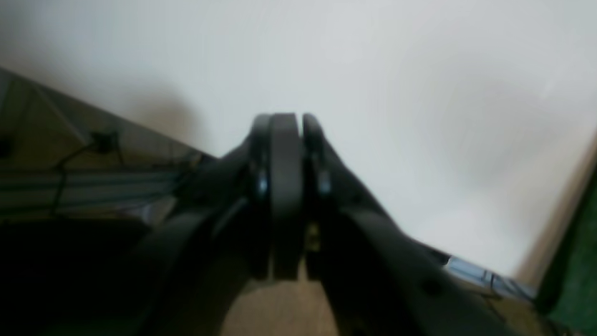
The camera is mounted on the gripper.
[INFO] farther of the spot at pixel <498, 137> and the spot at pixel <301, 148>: The spot at pixel <498, 137>
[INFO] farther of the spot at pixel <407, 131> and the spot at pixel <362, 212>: The spot at pixel <407, 131>
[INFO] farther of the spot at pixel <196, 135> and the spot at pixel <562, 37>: The spot at pixel <196, 135>
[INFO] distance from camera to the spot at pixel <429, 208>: 179 millimetres
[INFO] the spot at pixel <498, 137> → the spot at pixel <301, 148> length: 109 millimetres
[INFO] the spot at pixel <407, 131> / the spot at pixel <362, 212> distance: 108 millimetres
